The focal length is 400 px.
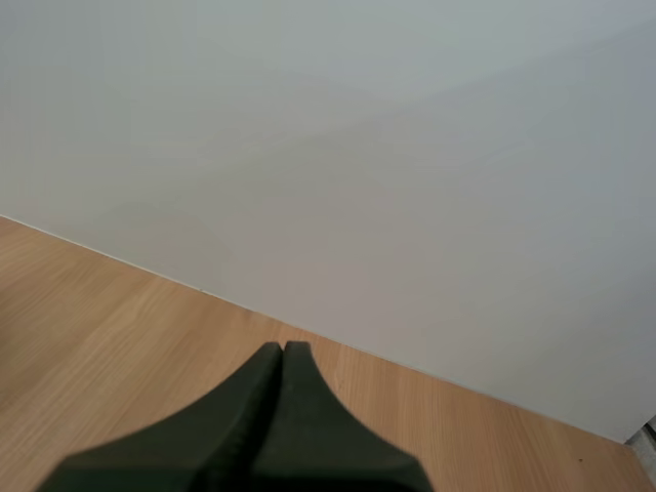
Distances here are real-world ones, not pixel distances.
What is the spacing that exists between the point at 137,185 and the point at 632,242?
1.822 feet

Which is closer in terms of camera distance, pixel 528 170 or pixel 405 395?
pixel 528 170

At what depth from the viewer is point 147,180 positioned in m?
0.473

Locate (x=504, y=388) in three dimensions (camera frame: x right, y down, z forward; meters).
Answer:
(0.232, 0.185, 0.526)

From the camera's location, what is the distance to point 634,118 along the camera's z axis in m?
0.356

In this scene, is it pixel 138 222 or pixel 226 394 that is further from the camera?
pixel 138 222

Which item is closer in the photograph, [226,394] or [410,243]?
[226,394]

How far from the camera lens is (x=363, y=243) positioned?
18.16 inches

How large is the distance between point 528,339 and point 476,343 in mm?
61

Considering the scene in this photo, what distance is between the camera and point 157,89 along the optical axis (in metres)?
0.417

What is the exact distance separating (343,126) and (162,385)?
322 millimetres

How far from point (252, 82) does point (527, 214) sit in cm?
31.3

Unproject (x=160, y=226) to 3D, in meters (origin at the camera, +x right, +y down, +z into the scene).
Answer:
(-0.215, -0.030, 0.501)

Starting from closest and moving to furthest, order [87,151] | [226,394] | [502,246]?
[226,394] < [502,246] < [87,151]

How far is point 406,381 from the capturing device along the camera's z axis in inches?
20.13

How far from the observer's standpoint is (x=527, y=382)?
1.690 ft

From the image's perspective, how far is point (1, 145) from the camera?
1.593ft

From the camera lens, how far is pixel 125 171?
18.60 inches

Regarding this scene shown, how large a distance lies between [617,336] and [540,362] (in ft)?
0.294

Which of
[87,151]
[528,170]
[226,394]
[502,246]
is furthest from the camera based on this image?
[87,151]

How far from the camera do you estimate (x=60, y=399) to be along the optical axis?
0.359m

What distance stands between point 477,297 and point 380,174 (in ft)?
0.618

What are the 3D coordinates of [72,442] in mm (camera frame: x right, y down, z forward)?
(-218, 162, 331)
